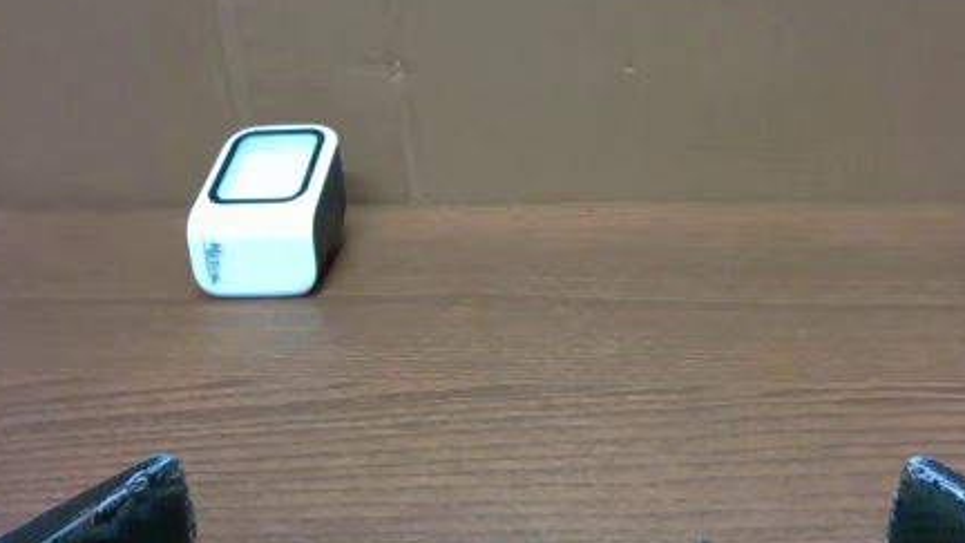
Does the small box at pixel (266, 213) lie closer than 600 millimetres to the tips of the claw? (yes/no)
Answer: yes
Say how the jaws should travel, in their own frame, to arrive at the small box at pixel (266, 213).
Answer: left: 188 millimetres, down: 124 millimetres, forward: 385 millimetres
